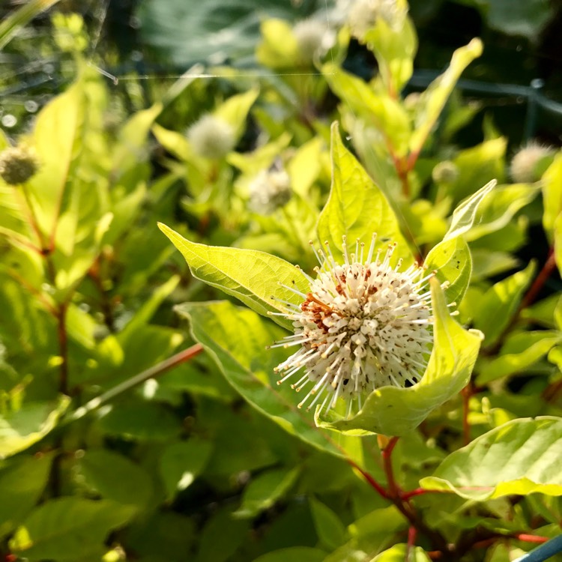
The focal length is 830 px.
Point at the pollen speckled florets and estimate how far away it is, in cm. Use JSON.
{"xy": [359, 328], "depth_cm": 16.8}
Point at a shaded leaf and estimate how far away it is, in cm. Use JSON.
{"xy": [266, 491], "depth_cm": 21.8}
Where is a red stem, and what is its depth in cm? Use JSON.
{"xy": [539, 280], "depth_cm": 24.4}
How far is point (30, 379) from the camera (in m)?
0.23
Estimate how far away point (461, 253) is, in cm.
16.7
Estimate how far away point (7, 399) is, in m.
0.23
